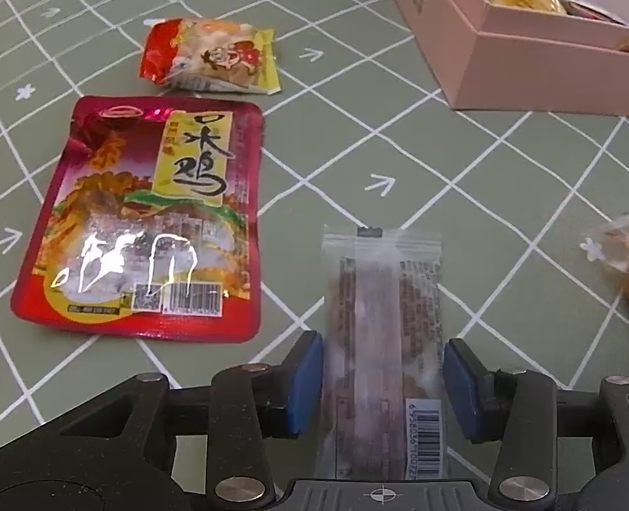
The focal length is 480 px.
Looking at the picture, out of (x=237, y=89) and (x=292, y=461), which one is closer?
(x=292, y=461)

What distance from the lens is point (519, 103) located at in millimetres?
250

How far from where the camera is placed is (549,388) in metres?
0.09

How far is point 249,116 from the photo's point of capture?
232mm

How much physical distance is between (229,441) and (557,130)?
25.5 cm

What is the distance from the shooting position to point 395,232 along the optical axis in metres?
0.20

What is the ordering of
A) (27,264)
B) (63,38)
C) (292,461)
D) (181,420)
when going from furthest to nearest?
(63,38), (27,264), (292,461), (181,420)

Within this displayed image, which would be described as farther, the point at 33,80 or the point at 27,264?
the point at 33,80

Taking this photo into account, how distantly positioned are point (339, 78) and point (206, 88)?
75 millimetres

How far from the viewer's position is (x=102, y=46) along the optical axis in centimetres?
27.2

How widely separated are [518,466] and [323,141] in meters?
0.19

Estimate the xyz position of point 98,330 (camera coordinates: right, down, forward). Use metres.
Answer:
(-0.080, 0.028, 0.163)

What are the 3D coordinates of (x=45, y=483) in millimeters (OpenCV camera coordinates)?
(-43, 35, 61)

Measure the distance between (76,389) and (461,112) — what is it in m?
0.23

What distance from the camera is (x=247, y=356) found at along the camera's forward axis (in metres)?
0.17

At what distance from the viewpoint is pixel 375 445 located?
141 millimetres

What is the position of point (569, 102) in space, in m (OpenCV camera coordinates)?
(0.152, -0.092, 0.251)

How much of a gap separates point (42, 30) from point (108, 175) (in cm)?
19.9

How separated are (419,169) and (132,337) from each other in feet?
0.49

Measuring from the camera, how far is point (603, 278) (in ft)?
0.64

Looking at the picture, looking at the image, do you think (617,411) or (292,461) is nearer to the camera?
(617,411)

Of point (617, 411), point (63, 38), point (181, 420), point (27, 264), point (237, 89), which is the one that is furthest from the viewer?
point (63, 38)

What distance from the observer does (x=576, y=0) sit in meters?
0.27
